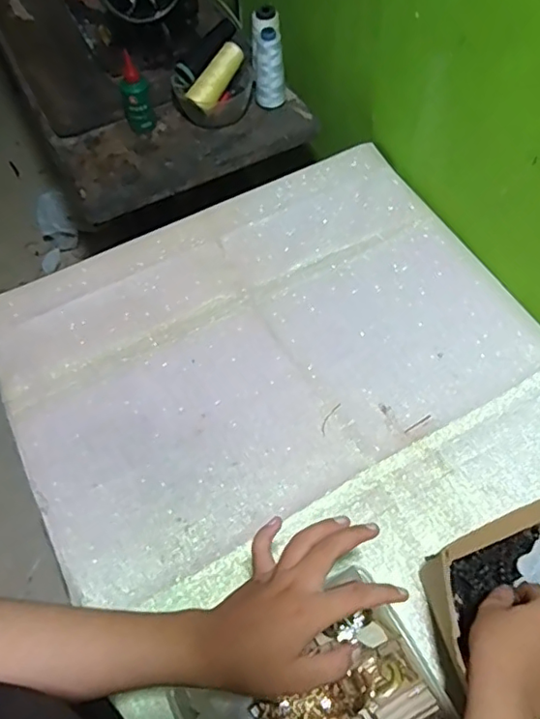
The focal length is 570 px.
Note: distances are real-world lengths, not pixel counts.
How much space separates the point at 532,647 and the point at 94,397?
0.497m

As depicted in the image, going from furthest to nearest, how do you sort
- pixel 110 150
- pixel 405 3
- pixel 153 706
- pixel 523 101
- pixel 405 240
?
pixel 110 150 > pixel 405 240 > pixel 405 3 > pixel 523 101 > pixel 153 706

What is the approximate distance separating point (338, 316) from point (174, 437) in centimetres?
24.7

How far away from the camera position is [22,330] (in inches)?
27.82

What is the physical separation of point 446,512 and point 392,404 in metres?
0.129

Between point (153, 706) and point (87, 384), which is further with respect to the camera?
point (87, 384)

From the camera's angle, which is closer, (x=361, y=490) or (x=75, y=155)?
(x=361, y=490)

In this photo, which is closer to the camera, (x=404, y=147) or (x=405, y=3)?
(x=405, y=3)

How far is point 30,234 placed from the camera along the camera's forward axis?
5.487 ft

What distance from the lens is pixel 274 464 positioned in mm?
618

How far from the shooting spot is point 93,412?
658mm

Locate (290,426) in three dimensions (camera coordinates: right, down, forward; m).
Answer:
(0.023, 0.075, 0.635)

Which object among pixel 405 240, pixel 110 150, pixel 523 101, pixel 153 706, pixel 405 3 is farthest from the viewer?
pixel 110 150

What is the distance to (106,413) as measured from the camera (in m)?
0.657

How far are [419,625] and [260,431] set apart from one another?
0.247 meters

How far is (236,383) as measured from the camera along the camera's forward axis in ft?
2.187

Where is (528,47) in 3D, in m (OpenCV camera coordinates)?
(0.242, -0.291, 0.533)

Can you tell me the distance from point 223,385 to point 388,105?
44.6 cm

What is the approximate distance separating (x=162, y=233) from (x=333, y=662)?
564 mm

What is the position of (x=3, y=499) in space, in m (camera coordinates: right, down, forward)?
(-0.620, 0.325, 1.329)

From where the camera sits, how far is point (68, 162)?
865mm

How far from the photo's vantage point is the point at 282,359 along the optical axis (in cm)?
68.0

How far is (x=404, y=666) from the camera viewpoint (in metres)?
0.471
